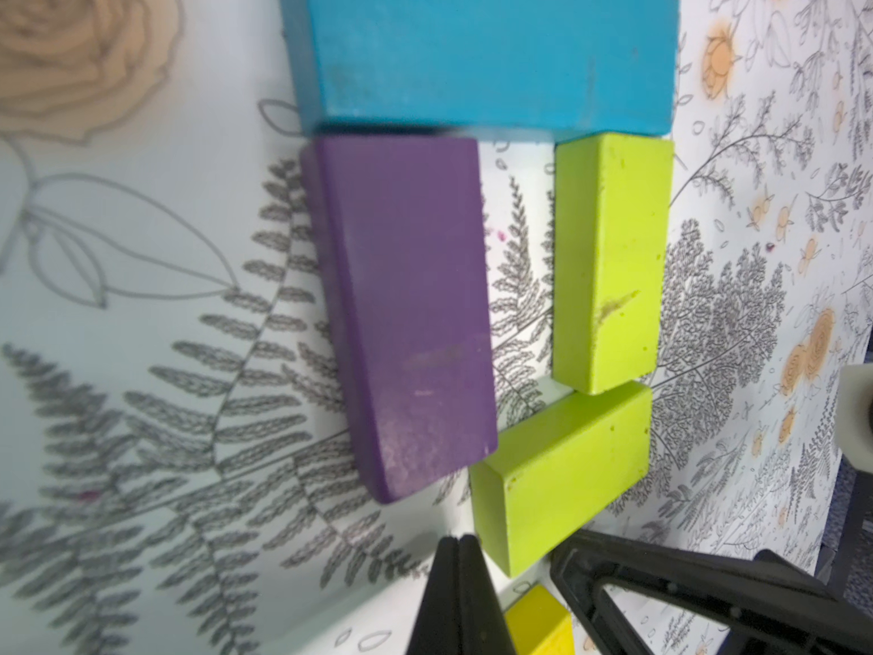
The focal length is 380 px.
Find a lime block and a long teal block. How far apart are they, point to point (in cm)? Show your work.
Lime block: at (608, 259), depth ~ 9.3 cm
Long teal block: at (485, 58), depth ~ 6.5 cm
Difference across the image ~ 4.2 cm
Depth difference = 9.3 - 6.5 = 2.8 cm
Straight-line distance = sqrt(difference across the image**2 + depth difference**2) = sqrt(4.2**2 + 2.8**2) = 5.0 cm
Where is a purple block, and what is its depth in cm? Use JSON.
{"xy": [409, 312], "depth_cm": 6.6}
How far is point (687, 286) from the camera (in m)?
0.145
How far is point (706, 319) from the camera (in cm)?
15.8
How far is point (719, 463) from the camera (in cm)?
19.5
